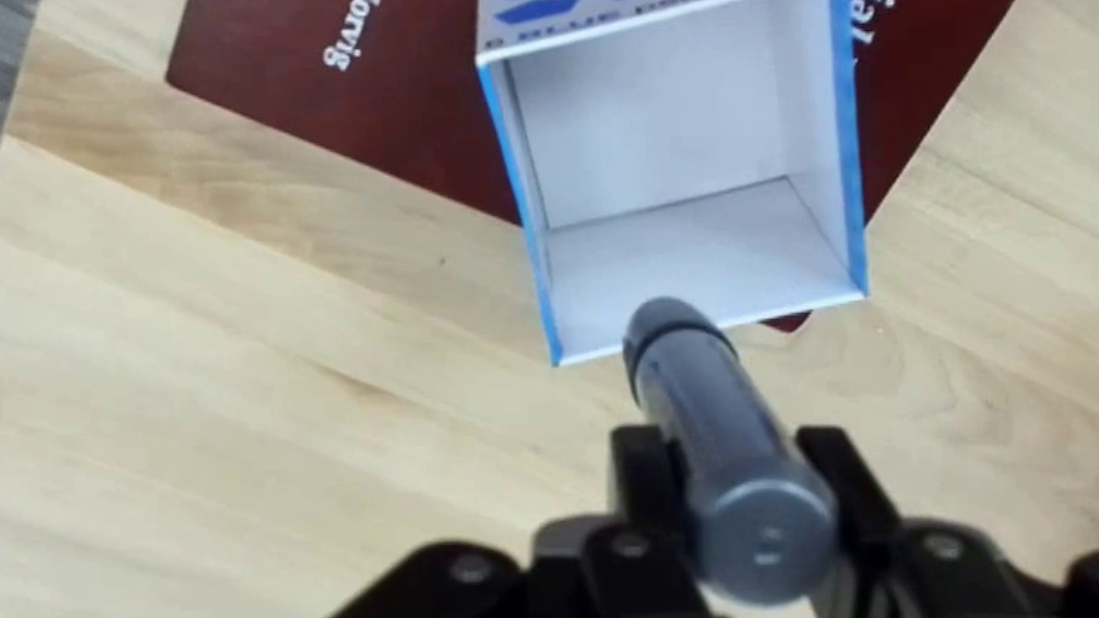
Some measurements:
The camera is 39.7 centimeters above the work surface.
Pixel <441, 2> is 3.7 centimeters above the work surface.
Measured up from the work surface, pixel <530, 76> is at 4.3 centimeters.
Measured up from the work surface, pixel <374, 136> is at 3.7 centimeters.
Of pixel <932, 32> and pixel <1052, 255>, pixel <932, 32> is higher.
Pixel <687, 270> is 9.1 centimeters above the work surface.
